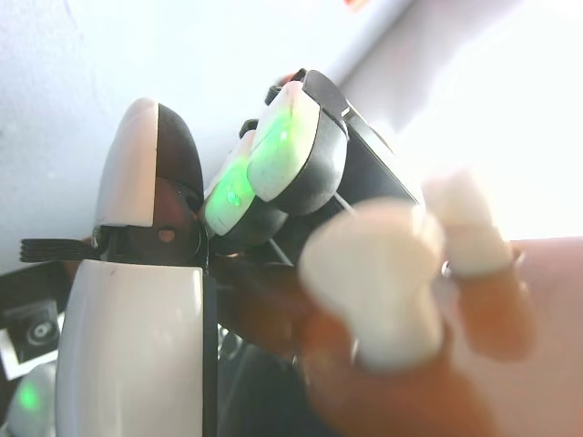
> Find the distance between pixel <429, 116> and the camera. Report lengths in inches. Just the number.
14.9
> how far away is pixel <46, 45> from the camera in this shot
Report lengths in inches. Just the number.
7.9
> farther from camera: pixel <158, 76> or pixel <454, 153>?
pixel <454, 153>
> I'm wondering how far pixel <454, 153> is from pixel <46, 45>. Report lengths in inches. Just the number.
16.2
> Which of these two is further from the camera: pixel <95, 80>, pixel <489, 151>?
pixel <489, 151>
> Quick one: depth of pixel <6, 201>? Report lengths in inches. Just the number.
12.9
